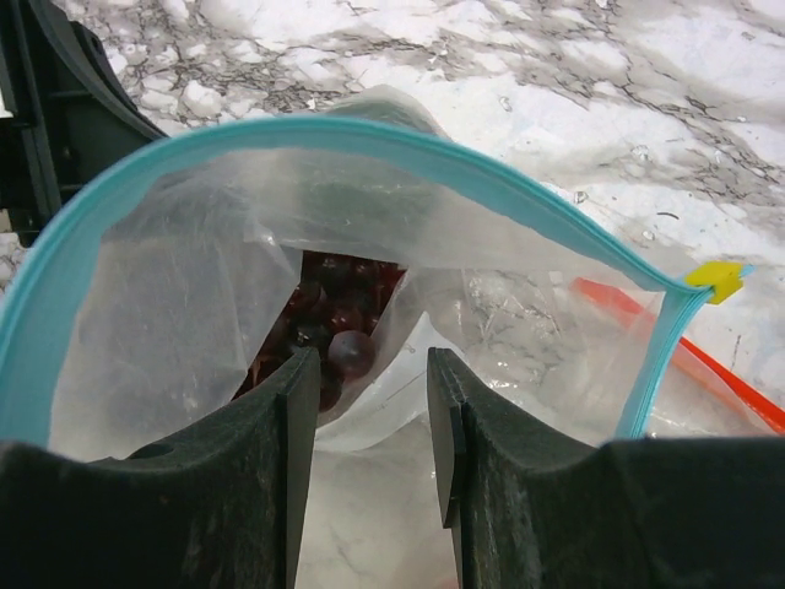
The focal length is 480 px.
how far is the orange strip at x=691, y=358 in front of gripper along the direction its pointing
roughly 4.2 centimeters
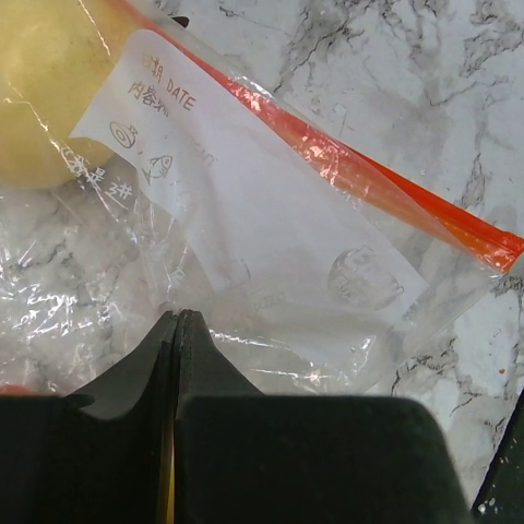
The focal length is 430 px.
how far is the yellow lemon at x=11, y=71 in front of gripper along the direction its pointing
roughly 7.0 centimeters
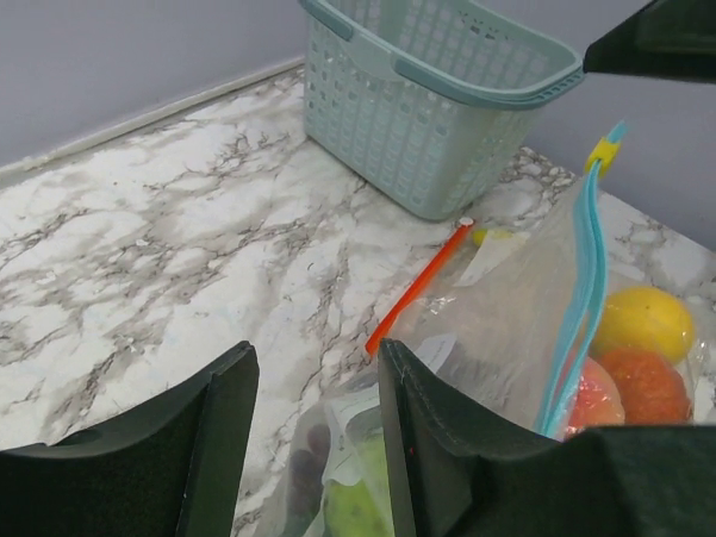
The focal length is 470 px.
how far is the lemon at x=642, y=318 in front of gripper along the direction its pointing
roughly 15.2 centimeters
